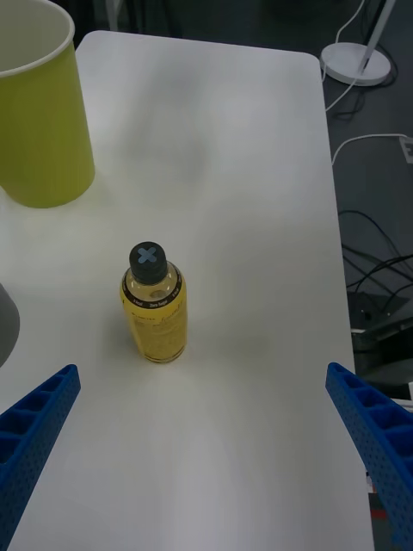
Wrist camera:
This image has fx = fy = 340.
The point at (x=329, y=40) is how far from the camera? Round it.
Maybe 2.43 metres.
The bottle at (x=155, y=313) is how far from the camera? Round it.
Maybe 0.30 metres.
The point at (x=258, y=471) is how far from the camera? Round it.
Maybe 0.38 metres.
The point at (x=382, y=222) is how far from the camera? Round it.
Maybe 1.57 metres.
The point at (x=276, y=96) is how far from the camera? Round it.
Maybe 0.76 metres.
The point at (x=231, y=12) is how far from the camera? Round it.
Maybe 2.62 metres.
